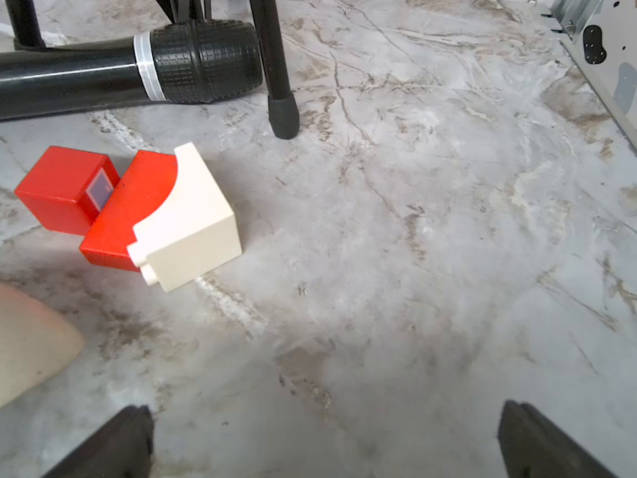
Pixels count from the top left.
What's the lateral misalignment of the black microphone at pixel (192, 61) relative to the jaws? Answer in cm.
8.0 to the left
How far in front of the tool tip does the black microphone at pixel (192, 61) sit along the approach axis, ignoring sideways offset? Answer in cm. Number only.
16.2
